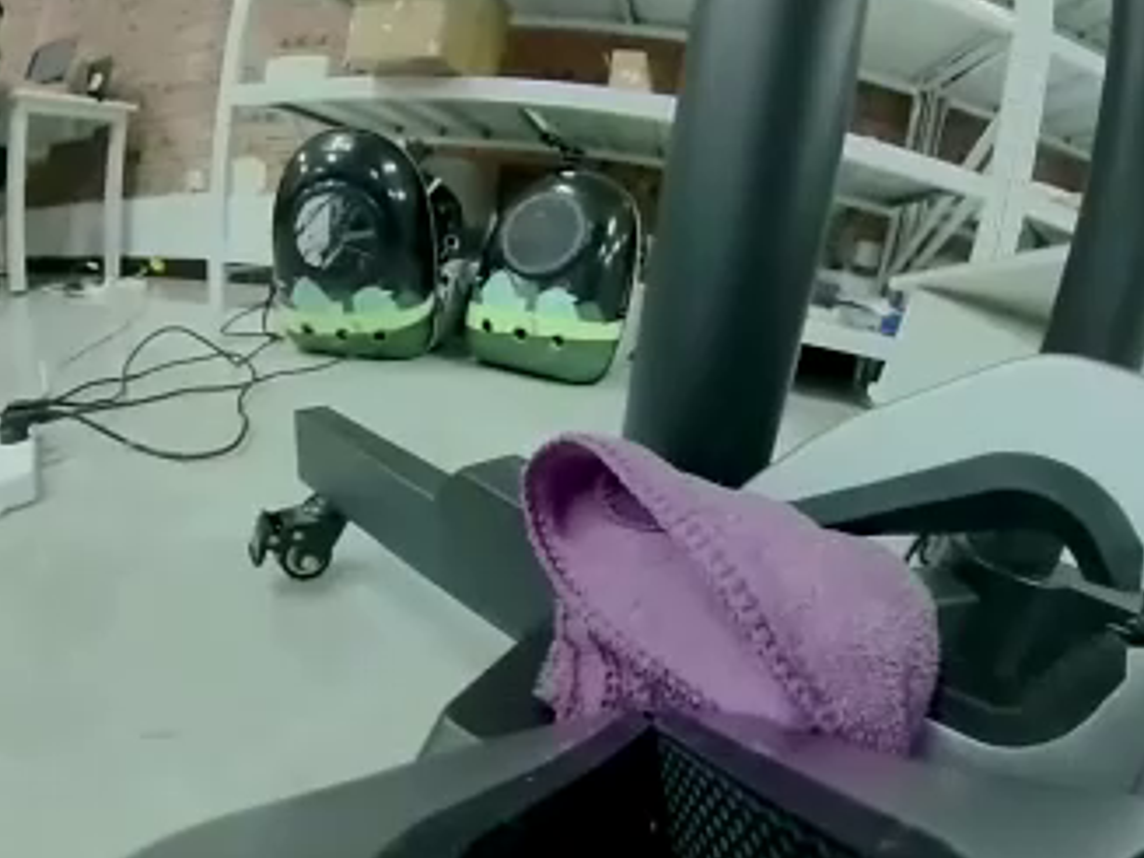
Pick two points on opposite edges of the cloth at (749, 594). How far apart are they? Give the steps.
True span ≈ 7.3 cm
Opposite edges: (551, 584), (932, 605)
Span in pixels = sqrt((932 - 551)^2 + (605 - 584)^2) = 382 px
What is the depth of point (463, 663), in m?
0.305
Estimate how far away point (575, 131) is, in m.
1.325
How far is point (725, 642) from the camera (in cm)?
8.6
